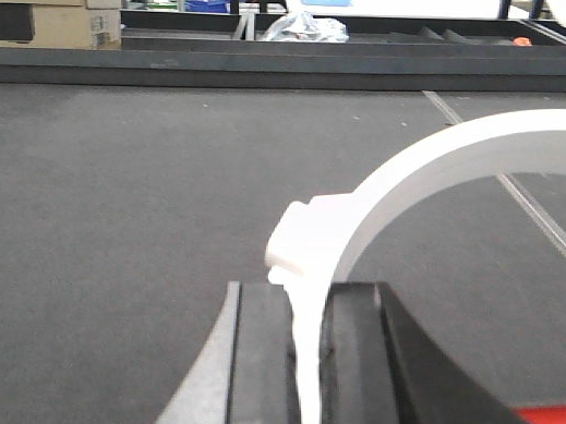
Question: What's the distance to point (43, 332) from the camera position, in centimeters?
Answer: 52.8

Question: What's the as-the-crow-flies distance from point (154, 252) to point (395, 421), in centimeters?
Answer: 58.8

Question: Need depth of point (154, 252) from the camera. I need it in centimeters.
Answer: 64.4

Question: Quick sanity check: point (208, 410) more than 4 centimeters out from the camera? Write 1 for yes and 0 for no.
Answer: 1

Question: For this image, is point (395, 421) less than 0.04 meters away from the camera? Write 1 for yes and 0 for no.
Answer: 0

